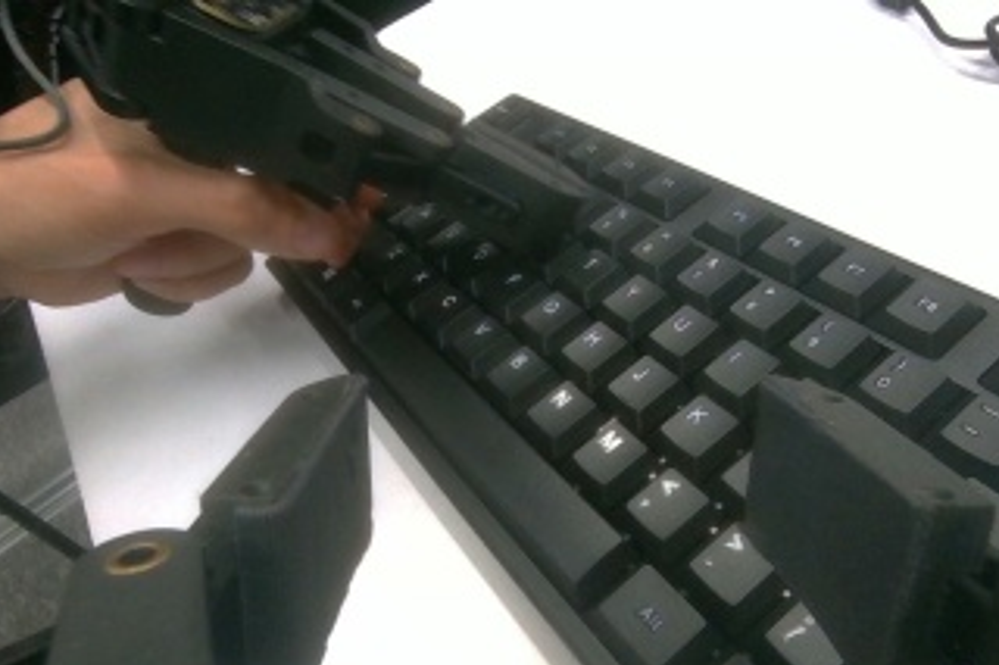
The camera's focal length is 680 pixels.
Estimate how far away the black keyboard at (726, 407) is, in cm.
16.9
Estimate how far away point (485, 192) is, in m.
0.197
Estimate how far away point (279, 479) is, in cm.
7.0
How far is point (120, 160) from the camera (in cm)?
19.6
